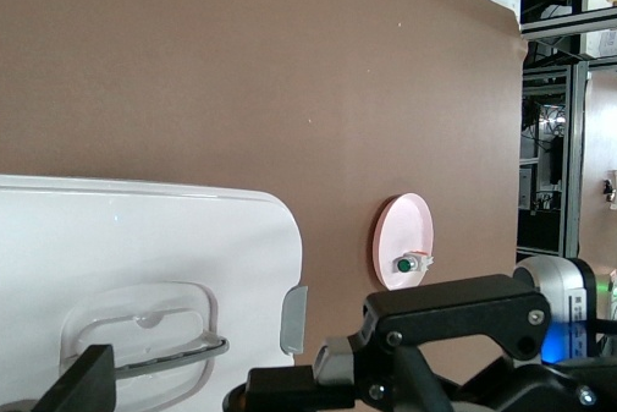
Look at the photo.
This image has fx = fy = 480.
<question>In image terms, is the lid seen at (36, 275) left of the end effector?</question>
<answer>Yes.</answer>
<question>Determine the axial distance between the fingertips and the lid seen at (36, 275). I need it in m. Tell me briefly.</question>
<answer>0.122m more.</answer>
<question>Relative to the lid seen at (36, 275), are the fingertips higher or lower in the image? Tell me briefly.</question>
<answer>The fingertips are lower in the image.</answer>
